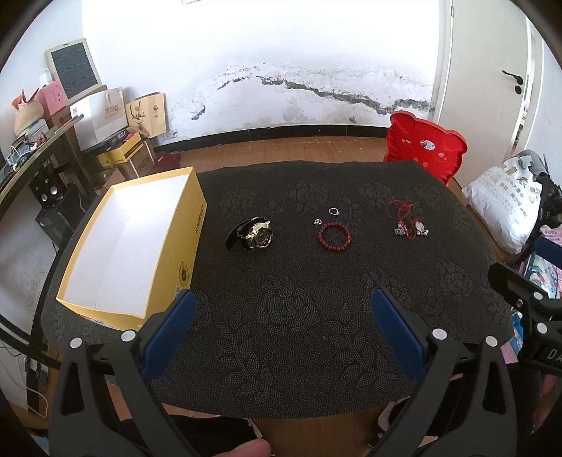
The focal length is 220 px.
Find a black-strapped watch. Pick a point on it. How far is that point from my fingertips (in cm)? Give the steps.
Where the fingertips would meet: pixel (281, 284), depth ≈ 13.1 cm
Black-strapped watch: pixel (254, 232), depth ≈ 36.3 cm
Forward = object depth - fingertip depth = 36.3 - 13.1 = 23.2 cm
Right of the fingertips ≈ -4.5 cm
Down from the fingertips ≈ -2.8 cm
Distance = sqrt(forward^2 + right^2 + down^2) = sqrt(23.2^2 + (-4.5)^2 + (-2.8)^2) = 23.8 cm
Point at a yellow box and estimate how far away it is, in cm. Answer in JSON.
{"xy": [131, 262], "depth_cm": 37.8}
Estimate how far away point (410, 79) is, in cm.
121.8
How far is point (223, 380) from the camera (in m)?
0.242
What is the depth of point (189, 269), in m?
0.349
